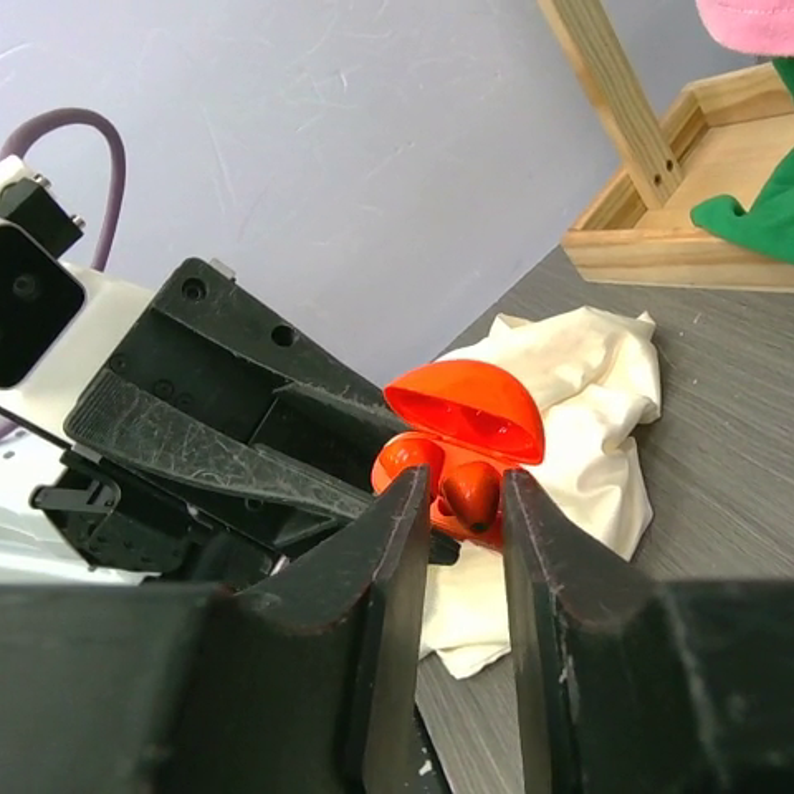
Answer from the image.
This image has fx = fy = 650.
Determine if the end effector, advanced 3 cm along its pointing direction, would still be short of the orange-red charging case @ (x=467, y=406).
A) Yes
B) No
B)

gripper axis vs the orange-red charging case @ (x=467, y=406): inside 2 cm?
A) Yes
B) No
A)

